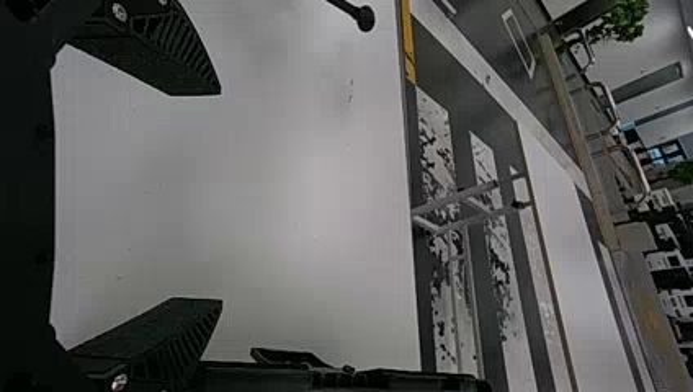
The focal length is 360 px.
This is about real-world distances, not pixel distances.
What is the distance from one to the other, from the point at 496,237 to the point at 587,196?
153.44 inches

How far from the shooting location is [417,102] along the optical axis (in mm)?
2443

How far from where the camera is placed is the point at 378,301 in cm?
47.5

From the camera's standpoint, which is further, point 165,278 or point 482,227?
point 482,227

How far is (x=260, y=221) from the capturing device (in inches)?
15.31

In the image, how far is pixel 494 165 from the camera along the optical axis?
10.098ft

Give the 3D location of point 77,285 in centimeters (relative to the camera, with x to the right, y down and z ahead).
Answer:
(-20.3, 6.7, 26.0)

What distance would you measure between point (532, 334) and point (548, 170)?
171.2cm

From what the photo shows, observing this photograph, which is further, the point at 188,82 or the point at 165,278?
the point at 165,278

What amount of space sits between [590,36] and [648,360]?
20.121ft

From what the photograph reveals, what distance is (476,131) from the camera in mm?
3054

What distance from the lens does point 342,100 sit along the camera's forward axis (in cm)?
56.9

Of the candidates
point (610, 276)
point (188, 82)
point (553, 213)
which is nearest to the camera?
point (188, 82)

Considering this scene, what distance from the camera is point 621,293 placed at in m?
5.05

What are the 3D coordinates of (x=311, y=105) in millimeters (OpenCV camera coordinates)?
(-59, -128, 511)

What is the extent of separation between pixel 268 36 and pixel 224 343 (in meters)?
0.40

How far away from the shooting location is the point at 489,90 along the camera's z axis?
3729 mm

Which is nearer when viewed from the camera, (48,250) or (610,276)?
(48,250)

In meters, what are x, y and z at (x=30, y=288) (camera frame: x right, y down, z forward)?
(-0.073, 0.021, 0.080)

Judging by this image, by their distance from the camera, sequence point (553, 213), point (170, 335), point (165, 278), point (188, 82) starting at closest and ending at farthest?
1. point (170, 335)
2. point (188, 82)
3. point (165, 278)
4. point (553, 213)

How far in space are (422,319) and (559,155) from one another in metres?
4.39

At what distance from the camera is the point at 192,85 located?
0.533ft

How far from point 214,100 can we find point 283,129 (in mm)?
92
